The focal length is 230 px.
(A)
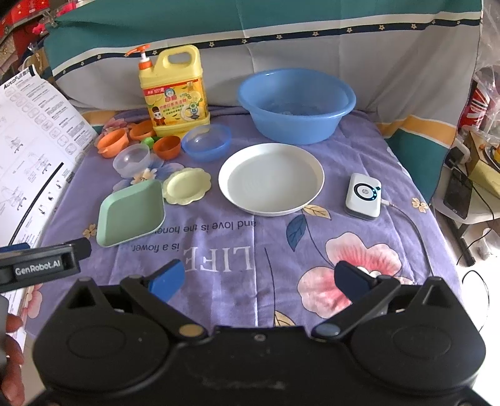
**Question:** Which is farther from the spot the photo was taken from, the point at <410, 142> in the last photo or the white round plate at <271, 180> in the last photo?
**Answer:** the point at <410, 142> in the last photo

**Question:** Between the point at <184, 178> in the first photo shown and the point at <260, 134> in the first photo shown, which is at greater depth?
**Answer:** the point at <260, 134> in the first photo shown

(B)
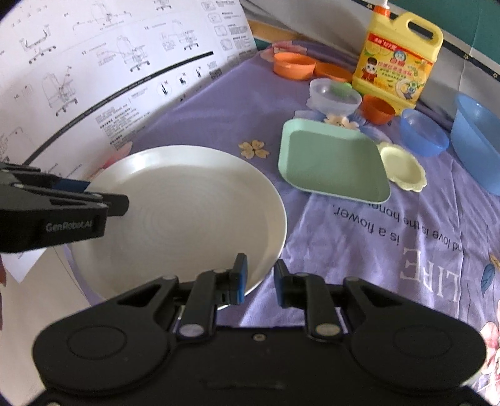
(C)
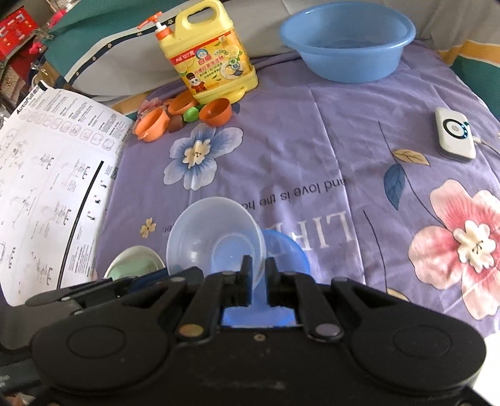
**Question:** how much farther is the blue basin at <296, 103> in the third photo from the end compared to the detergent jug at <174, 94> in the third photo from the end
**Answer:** about 13.9 cm

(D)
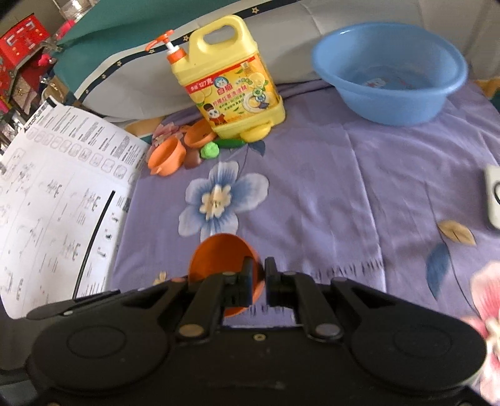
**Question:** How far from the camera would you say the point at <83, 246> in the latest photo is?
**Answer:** about 41.8 cm

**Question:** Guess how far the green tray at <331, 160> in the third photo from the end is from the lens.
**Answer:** about 28.8 cm

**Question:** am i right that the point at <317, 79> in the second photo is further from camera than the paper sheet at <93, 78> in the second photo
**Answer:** yep

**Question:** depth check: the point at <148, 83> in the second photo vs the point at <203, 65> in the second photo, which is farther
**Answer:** the point at <203, 65> in the second photo

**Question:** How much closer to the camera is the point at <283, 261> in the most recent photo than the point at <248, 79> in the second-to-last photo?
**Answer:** 16.1 cm

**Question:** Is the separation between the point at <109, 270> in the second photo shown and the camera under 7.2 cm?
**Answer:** nope

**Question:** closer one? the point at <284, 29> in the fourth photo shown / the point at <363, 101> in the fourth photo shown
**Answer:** the point at <363, 101> in the fourth photo shown

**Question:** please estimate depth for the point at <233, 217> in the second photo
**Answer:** about 18.5 cm

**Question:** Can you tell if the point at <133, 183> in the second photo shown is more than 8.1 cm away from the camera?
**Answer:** yep

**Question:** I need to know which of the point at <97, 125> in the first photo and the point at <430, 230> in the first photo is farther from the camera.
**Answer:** the point at <97, 125> in the first photo

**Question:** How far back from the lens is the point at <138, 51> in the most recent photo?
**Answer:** about 42.3 cm

